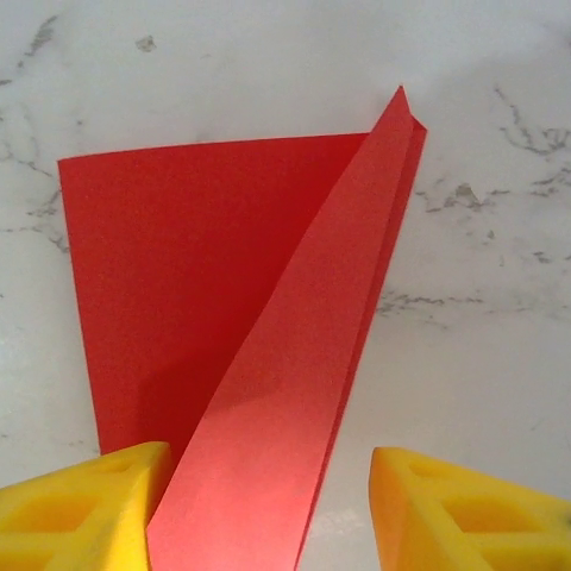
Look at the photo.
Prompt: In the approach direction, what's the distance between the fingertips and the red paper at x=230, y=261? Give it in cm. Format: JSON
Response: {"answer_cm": 3.3}

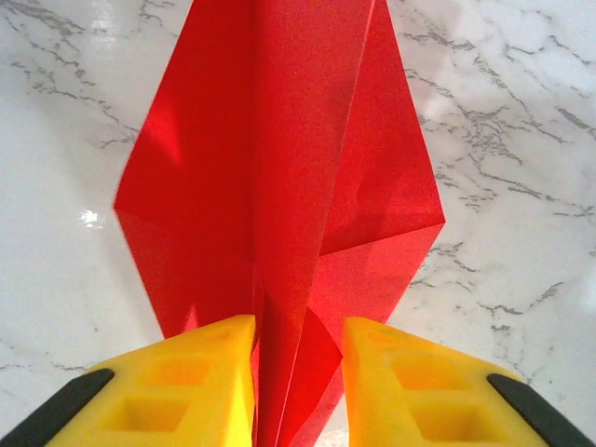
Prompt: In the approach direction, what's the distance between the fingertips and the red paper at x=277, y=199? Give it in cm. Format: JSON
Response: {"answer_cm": 2.8}

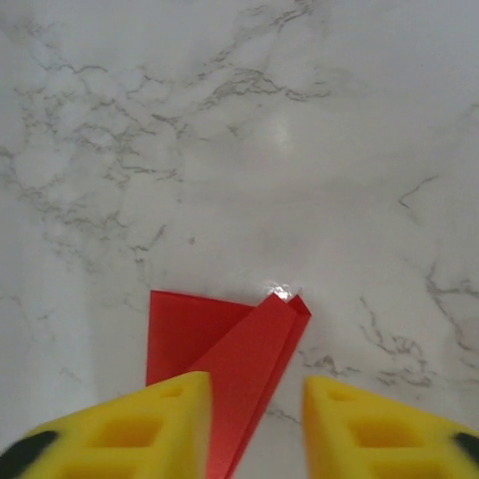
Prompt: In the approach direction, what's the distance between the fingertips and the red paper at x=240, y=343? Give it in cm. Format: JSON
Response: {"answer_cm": 6.0}

